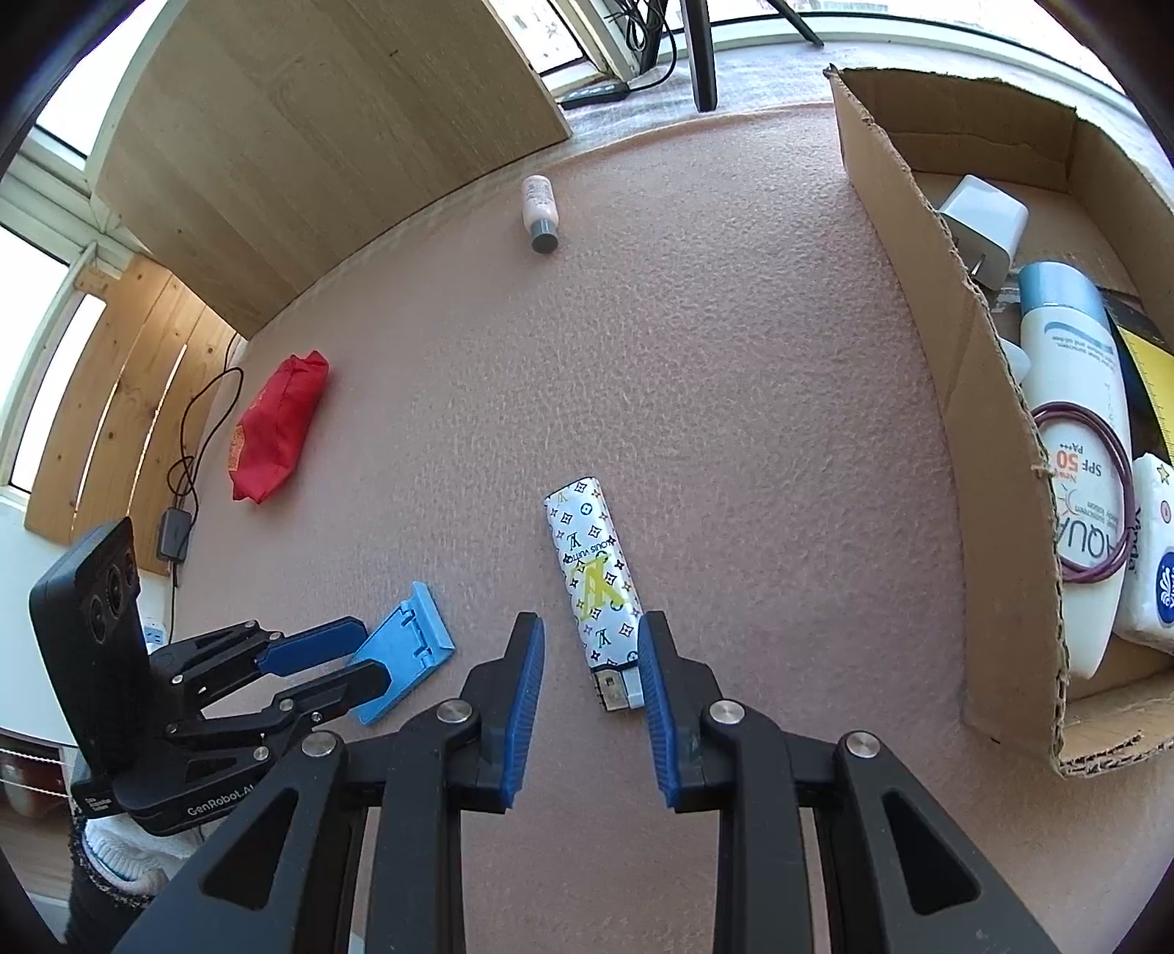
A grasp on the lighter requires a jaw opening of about 22 mm.
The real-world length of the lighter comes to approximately 82 mm.
